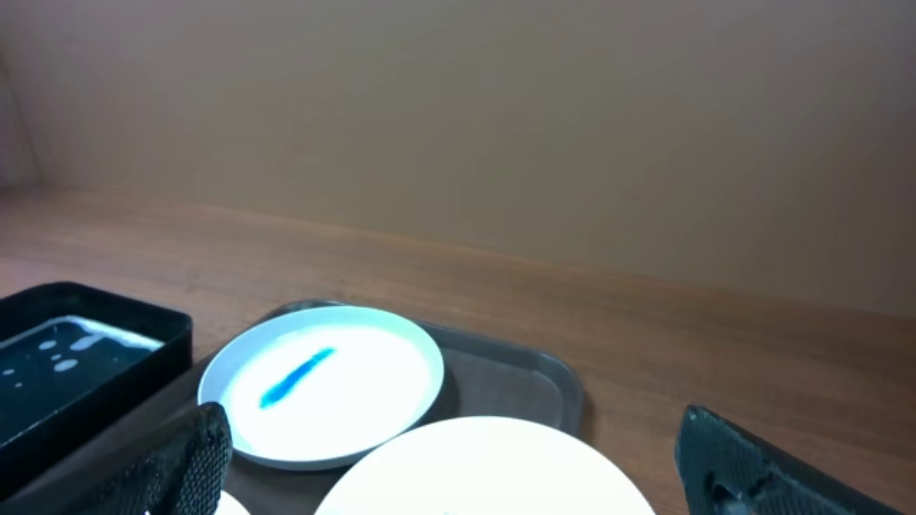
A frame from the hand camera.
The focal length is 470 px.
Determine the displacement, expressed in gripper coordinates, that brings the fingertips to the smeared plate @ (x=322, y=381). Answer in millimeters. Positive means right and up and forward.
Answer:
(-109, -180, 231)
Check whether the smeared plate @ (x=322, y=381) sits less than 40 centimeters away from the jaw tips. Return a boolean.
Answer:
True
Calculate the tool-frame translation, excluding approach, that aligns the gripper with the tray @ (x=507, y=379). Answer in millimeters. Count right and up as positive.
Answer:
(44, -189)
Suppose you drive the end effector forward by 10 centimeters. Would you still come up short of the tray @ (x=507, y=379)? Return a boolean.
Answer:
True
